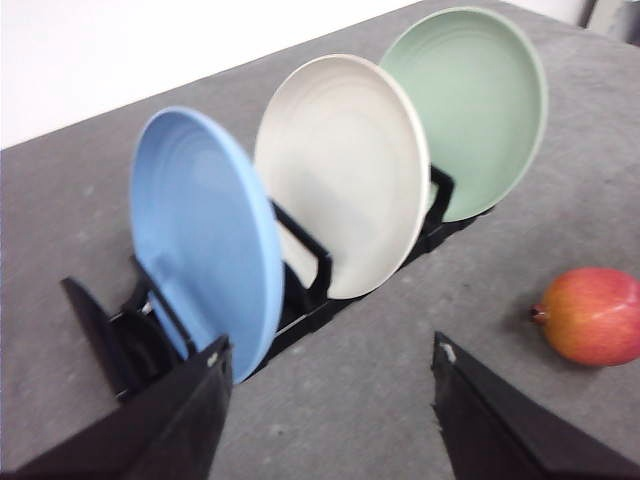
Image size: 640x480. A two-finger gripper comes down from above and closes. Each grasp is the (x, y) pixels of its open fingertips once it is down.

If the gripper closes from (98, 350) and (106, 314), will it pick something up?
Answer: No

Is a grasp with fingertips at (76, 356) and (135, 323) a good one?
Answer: Yes

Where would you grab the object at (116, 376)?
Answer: [[84, 363], [136, 335]]

